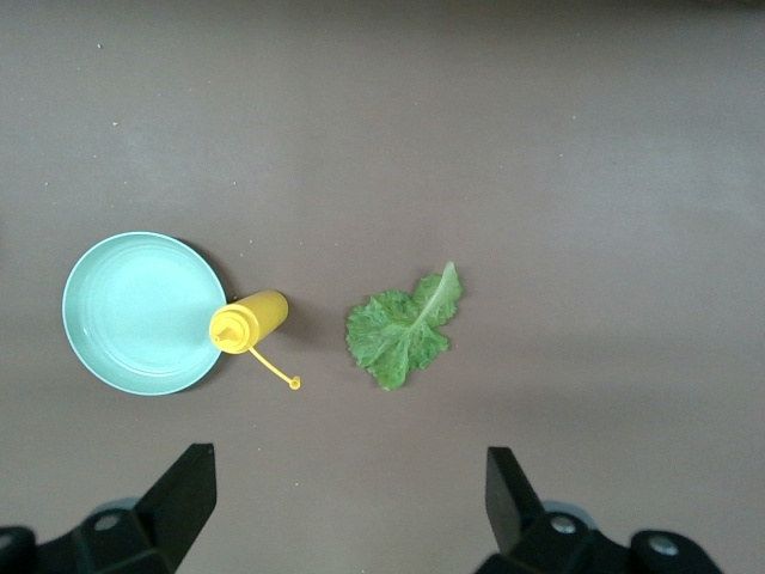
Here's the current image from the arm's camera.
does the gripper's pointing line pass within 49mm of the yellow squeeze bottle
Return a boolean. False
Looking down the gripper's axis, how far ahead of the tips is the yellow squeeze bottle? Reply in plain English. About 262mm.
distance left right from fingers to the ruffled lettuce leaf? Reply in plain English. Approximately 39mm to the right.
